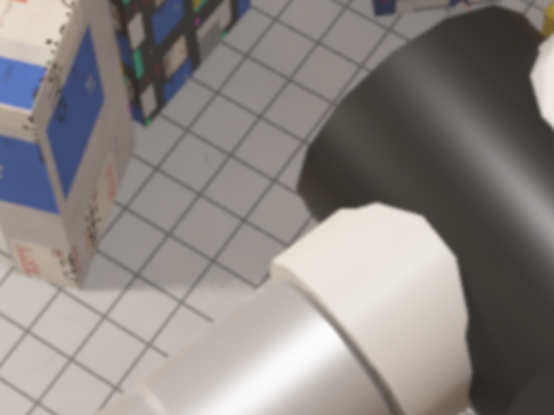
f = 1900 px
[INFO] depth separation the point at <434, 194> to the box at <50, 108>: 28.5 cm.
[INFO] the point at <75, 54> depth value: 87.6 cm.
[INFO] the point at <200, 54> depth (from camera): 104.4 cm.
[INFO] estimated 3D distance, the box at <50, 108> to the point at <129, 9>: 10.0 cm.
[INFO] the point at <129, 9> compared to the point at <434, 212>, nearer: The point at <434, 212>.
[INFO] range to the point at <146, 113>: 102.3 cm.
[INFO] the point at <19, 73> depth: 84.0 cm.
